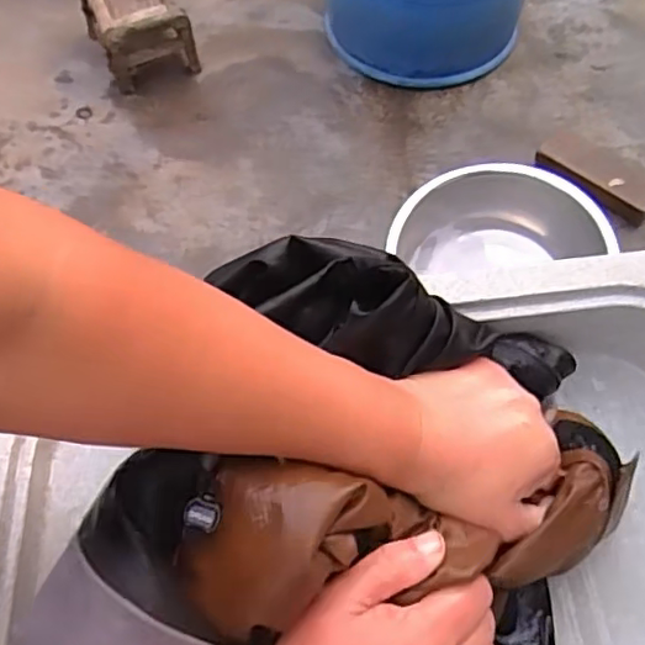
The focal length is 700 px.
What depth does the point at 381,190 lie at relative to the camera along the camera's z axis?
172.2 cm

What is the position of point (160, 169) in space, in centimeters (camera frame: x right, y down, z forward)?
(-41.0, -39.1, 176.2)

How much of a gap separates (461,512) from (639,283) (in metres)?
0.203

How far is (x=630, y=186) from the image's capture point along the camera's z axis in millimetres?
1561

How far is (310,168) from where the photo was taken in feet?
5.820

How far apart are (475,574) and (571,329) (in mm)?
205

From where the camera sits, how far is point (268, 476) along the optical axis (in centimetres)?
37.0

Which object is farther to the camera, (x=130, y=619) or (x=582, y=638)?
(x=582, y=638)

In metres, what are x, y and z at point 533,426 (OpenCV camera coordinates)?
(0.124, 0.060, 0.418)

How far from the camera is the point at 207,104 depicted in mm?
1819

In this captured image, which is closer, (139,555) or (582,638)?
(139,555)

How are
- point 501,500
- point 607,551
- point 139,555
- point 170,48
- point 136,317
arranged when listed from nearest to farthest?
point 136,317 → point 139,555 → point 501,500 → point 607,551 → point 170,48

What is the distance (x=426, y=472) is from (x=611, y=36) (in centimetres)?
178.3

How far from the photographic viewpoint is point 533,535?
413mm

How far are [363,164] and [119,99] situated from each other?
2.261ft

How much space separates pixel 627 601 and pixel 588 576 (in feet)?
0.085

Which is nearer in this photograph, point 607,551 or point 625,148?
point 607,551

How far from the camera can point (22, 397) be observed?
0.288 meters

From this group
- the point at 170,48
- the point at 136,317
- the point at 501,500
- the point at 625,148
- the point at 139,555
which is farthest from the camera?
the point at 170,48

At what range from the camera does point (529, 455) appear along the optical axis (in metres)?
0.411

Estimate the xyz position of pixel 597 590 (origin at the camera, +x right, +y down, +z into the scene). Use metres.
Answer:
(0.173, 0.167, 0.459)

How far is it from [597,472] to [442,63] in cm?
155.4

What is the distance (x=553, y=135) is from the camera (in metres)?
1.657
